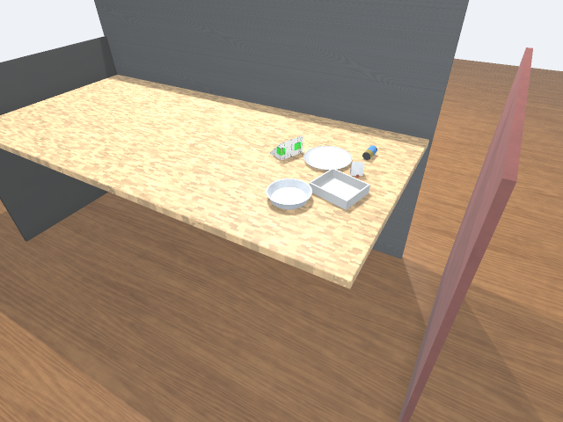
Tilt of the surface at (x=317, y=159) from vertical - 90 deg
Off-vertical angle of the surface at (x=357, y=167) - 0 deg
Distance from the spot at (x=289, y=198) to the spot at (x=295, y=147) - 0.29 metres
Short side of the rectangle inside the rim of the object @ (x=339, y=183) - 0.11 metres
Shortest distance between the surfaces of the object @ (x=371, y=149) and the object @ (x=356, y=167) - 0.08 metres
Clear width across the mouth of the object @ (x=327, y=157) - 0.17 metres
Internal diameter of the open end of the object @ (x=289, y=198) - 0.14 metres
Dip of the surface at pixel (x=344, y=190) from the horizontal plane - 0 deg
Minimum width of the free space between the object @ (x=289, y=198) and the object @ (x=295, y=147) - 0.17 metres
